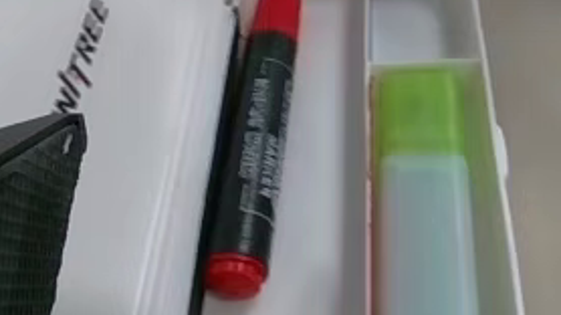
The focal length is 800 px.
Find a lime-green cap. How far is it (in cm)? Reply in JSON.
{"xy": [416, 99], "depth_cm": 23.8}
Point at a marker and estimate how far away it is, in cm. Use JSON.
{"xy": [237, 267], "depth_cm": 20.7}
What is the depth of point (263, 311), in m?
0.206
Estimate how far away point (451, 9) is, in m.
0.272
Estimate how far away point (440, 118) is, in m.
0.233
